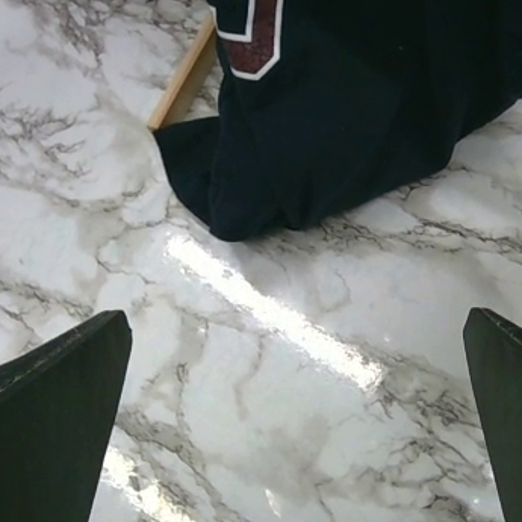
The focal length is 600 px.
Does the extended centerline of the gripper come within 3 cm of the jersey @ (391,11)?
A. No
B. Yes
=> A. No
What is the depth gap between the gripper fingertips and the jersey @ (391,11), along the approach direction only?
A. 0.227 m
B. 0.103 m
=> A. 0.227 m
